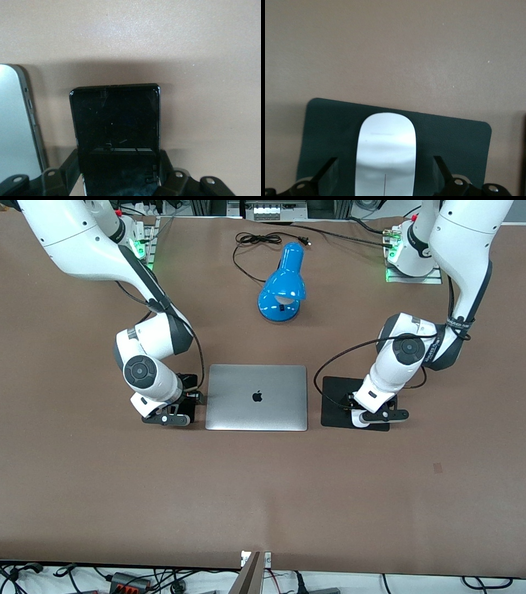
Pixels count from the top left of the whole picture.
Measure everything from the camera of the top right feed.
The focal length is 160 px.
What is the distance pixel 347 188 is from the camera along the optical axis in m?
0.17

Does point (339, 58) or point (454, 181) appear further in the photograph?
point (339, 58)

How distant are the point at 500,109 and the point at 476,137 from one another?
41mm

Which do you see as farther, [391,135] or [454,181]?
[391,135]

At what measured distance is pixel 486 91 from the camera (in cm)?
17.5

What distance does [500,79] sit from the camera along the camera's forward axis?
0.17 metres

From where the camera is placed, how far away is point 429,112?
17.2 cm

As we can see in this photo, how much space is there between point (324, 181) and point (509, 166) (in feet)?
0.64

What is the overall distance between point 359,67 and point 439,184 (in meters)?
0.13

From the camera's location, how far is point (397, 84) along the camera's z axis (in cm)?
16.8

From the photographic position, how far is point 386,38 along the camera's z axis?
6.52 inches

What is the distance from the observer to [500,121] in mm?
177

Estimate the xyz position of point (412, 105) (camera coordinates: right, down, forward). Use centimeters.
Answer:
(1.7, 0.6, 17.0)

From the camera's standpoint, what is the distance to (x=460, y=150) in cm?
17.4

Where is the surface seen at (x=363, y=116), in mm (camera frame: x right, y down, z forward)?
(-36, 18, 168)

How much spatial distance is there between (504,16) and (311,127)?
0.791 ft

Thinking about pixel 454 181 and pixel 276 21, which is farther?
pixel 276 21
